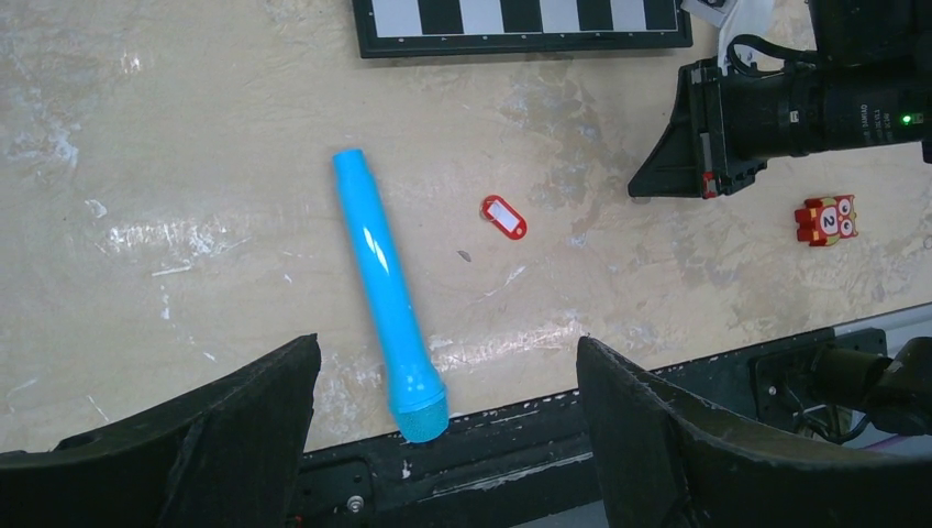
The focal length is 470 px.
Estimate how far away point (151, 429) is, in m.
0.076
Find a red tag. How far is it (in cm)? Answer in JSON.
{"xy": [499, 213], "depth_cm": 42.3}
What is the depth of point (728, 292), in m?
0.505
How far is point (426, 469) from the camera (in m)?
0.412
